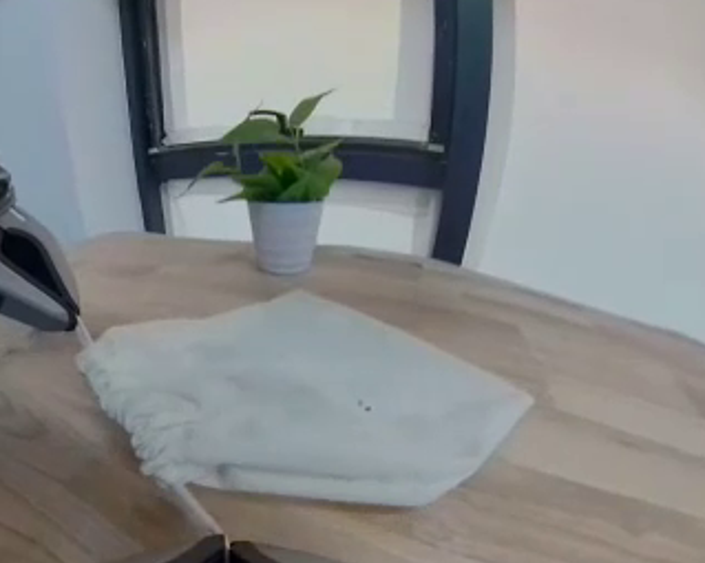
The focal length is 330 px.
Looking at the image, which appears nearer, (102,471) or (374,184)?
(102,471)

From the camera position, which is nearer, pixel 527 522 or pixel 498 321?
pixel 527 522

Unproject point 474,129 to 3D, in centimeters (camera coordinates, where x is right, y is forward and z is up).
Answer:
(26.9, 76.7, 33.2)

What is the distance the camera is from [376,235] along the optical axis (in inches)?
36.97

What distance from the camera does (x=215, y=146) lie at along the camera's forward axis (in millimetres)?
925

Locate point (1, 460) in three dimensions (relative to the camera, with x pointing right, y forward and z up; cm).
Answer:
(-21.7, 11.3, -10.0)

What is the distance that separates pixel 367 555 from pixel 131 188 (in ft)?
3.770

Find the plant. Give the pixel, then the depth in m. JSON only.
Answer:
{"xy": [286, 190], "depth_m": 0.418}

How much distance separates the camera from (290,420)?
195mm

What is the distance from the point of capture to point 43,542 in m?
0.081

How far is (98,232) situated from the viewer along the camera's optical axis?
0.808m

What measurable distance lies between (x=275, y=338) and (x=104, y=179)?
901 millimetres

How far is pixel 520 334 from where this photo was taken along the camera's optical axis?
15.13 inches

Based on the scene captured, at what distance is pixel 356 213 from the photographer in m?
0.931

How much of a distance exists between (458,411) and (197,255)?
1.576 ft

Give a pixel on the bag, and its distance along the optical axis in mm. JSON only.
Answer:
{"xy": [308, 402], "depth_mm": 213}

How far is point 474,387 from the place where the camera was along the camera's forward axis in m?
0.265

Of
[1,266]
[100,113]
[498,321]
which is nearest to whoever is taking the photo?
[1,266]

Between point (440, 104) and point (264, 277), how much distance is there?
62.7cm
